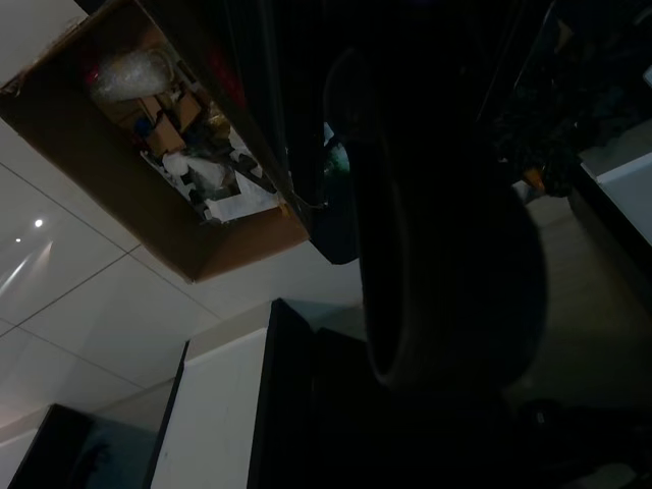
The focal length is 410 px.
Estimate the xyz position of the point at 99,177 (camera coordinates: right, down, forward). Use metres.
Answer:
(-0.264, -0.085, 0.468)

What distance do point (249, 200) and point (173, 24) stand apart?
9.24 inches

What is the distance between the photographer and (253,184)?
0.52 meters

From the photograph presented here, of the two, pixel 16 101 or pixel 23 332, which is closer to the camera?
pixel 16 101

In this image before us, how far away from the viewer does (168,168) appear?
51.3 cm

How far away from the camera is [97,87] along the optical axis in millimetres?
471

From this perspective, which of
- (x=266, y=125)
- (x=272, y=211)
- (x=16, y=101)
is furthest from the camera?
(x=272, y=211)

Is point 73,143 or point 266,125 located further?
point 73,143

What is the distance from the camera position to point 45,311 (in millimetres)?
790

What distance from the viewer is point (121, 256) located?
2.315ft

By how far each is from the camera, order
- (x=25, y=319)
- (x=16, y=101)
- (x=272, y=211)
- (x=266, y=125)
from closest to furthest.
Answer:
1. (x=266, y=125)
2. (x=16, y=101)
3. (x=272, y=211)
4. (x=25, y=319)

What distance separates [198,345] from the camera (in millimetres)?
827

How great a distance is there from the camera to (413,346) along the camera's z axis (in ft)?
0.11

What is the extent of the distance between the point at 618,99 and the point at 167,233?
0.62 metres

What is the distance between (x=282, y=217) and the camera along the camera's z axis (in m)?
0.56

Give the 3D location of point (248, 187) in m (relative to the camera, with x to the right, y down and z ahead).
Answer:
(-0.100, -0.081, 0.522)

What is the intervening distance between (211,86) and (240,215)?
0.681ft

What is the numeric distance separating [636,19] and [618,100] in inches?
3.64

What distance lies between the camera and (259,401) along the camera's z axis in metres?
0.67

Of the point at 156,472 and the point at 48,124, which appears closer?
the point at 48,124

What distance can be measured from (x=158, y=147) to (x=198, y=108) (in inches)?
2.74

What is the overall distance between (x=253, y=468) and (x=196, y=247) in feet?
1.13

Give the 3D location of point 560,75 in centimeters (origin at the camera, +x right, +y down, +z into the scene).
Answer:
(27.9, -20.7, 47.3)
